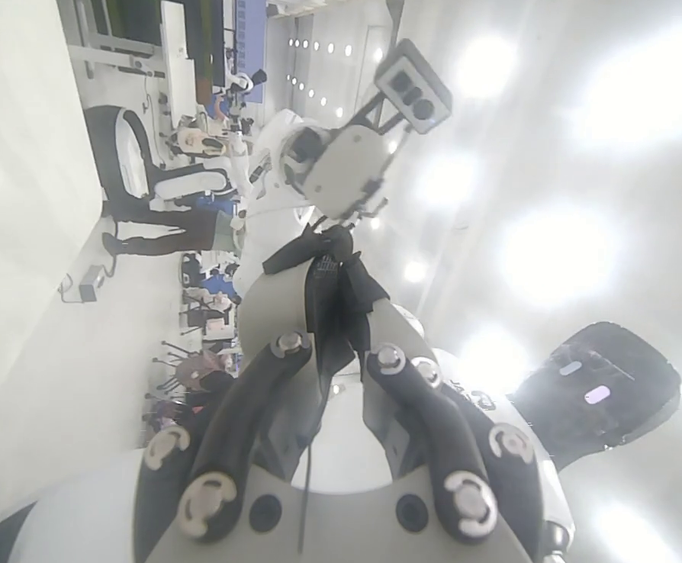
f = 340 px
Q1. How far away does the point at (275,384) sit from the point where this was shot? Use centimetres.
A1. 8.6 centimetres

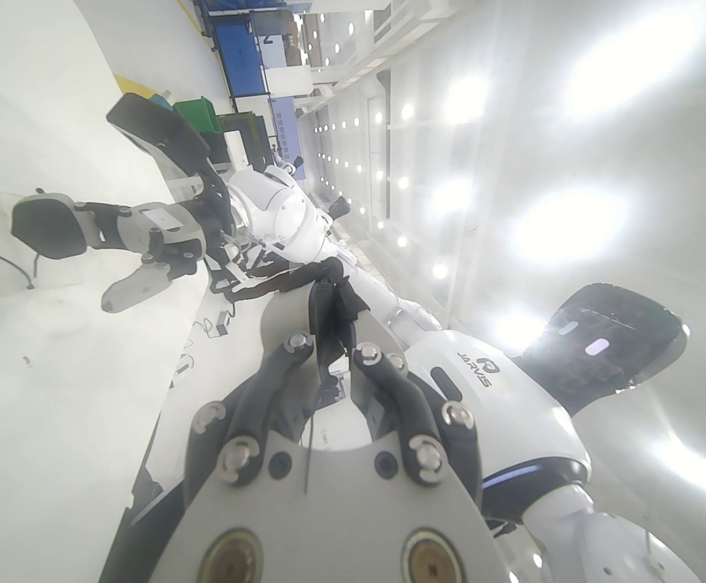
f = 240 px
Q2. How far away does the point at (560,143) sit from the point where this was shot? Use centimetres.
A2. 411.6 centimetres

